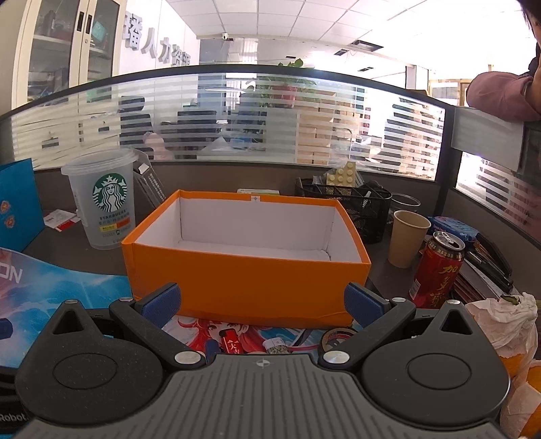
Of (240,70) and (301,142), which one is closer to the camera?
(240,70)

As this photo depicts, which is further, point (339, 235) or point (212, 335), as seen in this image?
point (339, 235)

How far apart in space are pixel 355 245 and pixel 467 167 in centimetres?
46.3

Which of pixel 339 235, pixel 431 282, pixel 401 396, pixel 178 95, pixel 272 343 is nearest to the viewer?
pixel 401 396

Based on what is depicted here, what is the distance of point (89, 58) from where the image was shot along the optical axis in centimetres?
86.7

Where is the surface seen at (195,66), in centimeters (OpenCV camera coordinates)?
(-14.2, -34.4, 46.2)

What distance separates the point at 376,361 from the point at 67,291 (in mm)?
435

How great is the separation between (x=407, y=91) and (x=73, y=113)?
0.853 meters

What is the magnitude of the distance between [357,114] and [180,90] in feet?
1.319

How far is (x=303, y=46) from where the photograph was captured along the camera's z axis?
165.42 inches

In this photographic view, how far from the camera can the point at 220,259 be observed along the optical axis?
25.8 cm

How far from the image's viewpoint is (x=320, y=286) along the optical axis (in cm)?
26.5

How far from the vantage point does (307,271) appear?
258mm

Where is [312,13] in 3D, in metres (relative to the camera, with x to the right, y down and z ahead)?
(0.756, -3.094, 2.681)

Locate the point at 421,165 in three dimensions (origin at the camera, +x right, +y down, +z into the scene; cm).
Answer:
(41.8, -15.4, 55.2)

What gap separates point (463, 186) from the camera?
1.620 feet

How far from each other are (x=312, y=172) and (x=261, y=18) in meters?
4.025

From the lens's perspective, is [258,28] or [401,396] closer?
[401,396]

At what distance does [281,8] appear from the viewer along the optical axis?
264.3 centimetres

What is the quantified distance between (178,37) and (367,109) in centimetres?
380.9

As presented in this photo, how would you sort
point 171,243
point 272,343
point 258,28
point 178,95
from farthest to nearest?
point 258,28, point 178,95, point 171,243, point 272,343

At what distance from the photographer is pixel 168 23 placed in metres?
2.423

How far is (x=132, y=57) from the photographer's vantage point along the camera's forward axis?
183.7 cm
